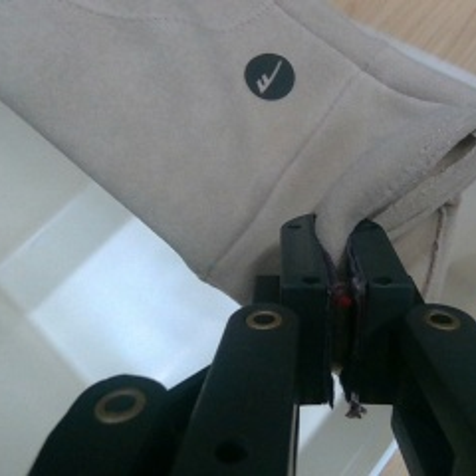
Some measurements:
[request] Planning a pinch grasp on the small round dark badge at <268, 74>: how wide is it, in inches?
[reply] About 0.7 inches across.
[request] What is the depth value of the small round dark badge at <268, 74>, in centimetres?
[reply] The depth is 16.4 centimetres.
